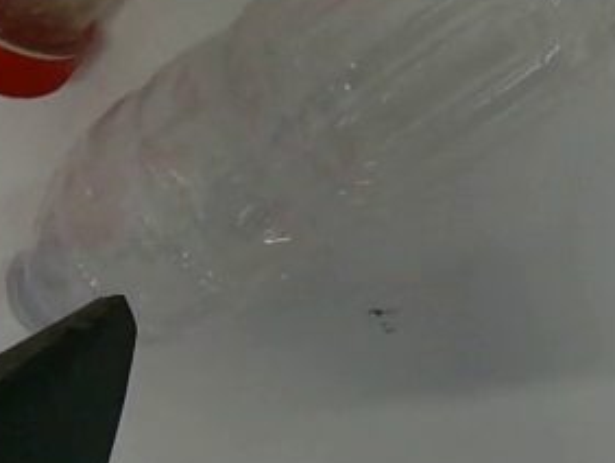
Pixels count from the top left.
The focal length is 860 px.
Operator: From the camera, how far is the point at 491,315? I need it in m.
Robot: about 0.253 m
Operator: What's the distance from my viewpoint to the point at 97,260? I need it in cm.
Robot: about 23.4 cm
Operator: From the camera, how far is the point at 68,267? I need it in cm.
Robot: about 23.4 cm
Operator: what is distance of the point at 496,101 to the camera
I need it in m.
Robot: about 0.228 m
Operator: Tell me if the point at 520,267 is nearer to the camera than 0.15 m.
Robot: no
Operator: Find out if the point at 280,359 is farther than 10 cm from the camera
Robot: yes
